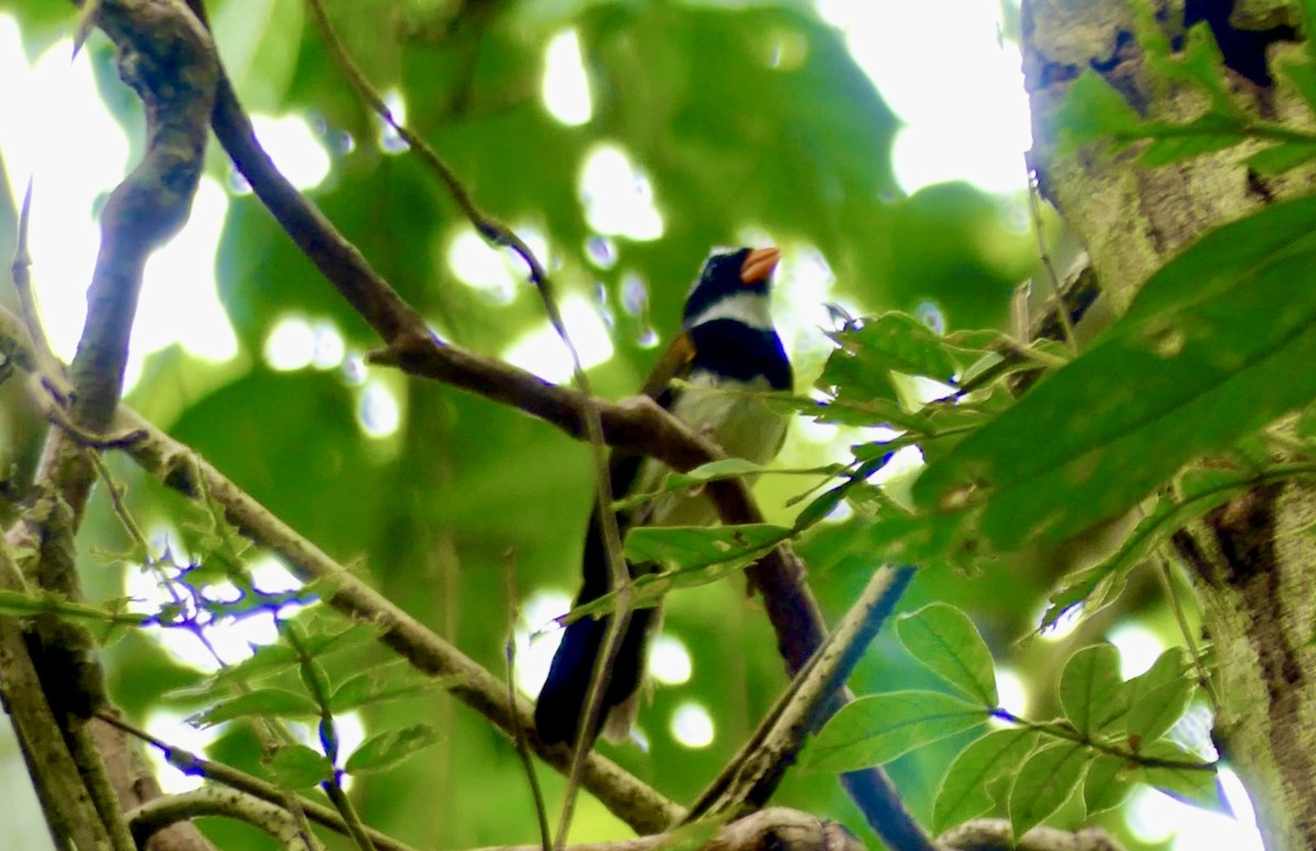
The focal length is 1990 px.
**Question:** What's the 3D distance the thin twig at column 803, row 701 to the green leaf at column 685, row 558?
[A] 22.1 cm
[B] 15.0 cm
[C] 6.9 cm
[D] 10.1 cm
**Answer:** B

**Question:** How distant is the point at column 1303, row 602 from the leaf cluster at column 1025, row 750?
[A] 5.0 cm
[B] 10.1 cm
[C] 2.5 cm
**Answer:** B

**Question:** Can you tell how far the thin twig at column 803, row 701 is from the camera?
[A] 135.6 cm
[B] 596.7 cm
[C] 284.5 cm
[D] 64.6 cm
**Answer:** D

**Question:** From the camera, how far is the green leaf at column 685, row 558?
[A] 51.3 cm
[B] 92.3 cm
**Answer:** A

